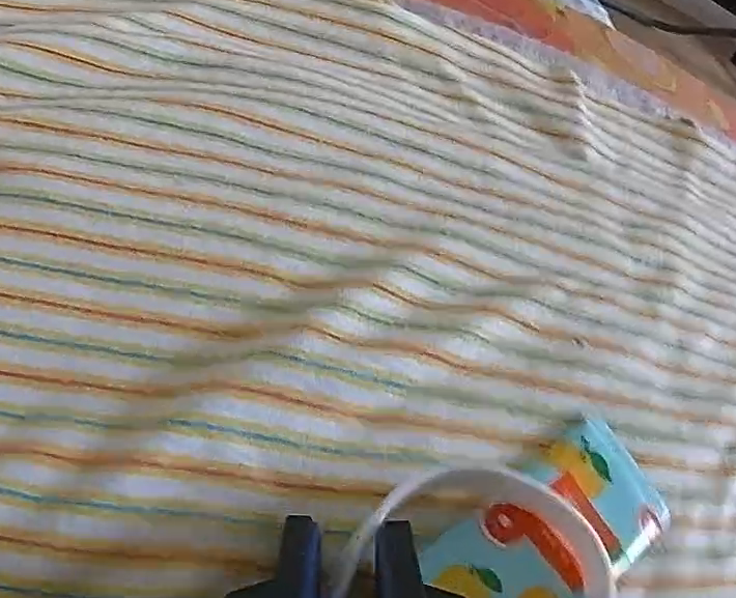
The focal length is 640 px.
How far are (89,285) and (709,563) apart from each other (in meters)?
0.181

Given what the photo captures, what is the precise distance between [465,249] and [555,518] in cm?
8.2

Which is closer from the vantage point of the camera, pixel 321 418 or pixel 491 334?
pixel 321 418

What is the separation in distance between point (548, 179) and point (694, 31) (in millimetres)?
1510

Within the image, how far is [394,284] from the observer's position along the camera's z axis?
0.165m

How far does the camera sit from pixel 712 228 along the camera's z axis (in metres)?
0.257

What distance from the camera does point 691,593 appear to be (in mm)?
147

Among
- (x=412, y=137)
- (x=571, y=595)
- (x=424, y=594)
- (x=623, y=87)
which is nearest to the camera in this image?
(x=424, y=594)

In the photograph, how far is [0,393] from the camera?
113 millimetres

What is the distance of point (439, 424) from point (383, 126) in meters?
0.101

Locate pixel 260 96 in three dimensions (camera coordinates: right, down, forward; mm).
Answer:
(-32, -62, 188)

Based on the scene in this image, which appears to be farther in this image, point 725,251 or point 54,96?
point 725,251

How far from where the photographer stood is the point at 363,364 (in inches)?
5.81

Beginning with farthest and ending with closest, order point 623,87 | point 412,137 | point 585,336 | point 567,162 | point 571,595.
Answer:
point 623,87 → point 567,162 → point 412,137 → point 585,336 → point 571,595

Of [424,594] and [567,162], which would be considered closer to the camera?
[424,594]

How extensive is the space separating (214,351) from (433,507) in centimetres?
5.8

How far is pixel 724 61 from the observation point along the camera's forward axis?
153.3 centimetres

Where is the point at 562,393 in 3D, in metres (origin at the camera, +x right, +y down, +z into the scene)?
(0.053, 0.025, 0.167)

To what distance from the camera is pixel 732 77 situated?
1.479 meters

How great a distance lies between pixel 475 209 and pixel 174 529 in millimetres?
131

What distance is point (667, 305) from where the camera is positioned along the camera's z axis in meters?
0.210

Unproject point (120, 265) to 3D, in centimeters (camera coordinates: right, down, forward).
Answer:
(-5.6, -0.9, 13.9)

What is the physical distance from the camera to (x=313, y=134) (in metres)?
0.187
